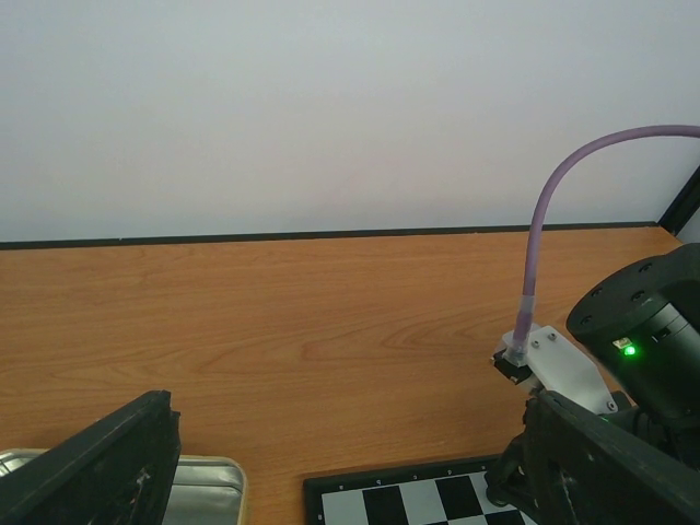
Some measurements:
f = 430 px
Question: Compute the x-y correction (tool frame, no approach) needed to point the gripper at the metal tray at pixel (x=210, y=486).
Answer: 113 millimeters left, 235 millimeters down

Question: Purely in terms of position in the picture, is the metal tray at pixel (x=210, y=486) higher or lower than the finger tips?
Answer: lower

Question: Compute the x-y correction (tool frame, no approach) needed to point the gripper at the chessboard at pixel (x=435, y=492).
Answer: 70 millimeters right, 246 millimeters down

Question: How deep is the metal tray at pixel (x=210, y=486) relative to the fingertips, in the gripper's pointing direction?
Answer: 163 millimeters

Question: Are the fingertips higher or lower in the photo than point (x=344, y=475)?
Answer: higher

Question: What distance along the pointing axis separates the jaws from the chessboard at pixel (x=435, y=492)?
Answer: 168 millimeters

